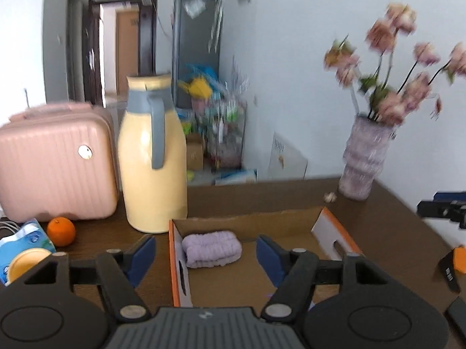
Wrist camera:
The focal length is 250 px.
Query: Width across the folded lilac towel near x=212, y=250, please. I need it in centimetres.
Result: 6.4
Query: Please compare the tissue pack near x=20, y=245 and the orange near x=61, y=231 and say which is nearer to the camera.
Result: tissue pack
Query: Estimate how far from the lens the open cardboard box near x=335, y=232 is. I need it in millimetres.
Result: 446
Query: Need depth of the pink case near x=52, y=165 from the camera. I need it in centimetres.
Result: 42.8
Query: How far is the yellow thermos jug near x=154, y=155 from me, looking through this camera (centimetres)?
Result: 40.1
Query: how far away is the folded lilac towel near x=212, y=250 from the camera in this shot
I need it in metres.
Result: 0.429
